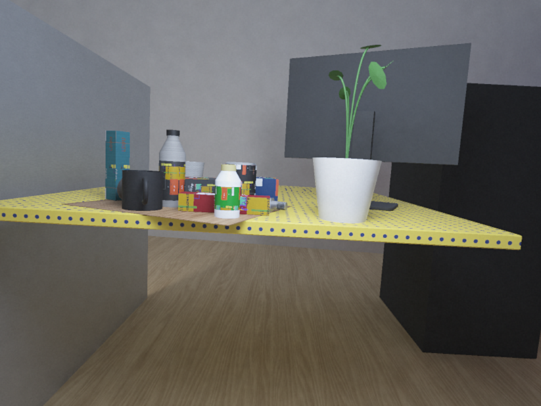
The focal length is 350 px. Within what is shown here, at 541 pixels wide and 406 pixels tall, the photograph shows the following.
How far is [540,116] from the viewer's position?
1.41 m

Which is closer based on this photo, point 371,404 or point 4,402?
point 4,402

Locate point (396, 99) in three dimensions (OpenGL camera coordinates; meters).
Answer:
(0.363, 0.297, -1.001)

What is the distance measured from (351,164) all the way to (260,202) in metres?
0.21

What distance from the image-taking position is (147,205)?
28.25 inches

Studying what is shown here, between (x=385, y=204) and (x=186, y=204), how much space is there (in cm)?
61.7

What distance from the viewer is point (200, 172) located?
1.04m

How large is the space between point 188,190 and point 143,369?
806 mm

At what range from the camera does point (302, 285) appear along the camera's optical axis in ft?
7.54

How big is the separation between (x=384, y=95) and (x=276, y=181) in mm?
424

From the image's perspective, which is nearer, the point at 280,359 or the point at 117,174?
the point at 117,174

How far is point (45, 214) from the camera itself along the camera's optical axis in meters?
0.68

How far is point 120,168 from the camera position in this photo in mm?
857

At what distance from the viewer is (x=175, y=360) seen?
137.0 cm

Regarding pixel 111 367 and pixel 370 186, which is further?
pixel 111 367

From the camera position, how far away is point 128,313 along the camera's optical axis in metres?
1.71

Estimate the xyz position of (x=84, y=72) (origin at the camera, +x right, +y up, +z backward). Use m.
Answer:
(-0.649, 0.456, -1.212)
